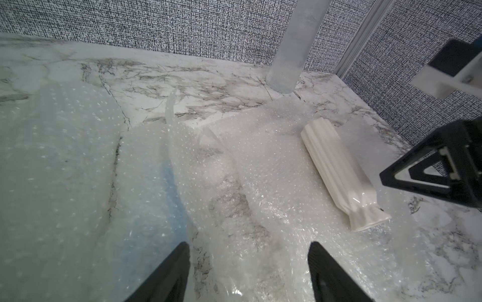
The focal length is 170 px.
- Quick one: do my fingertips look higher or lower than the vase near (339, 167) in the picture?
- lower
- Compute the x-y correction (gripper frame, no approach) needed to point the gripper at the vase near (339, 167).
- right by 15.1 centimeters and down by 5.5 centimeters
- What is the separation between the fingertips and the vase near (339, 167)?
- about 23.6 centimeters
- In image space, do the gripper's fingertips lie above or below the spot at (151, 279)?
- above
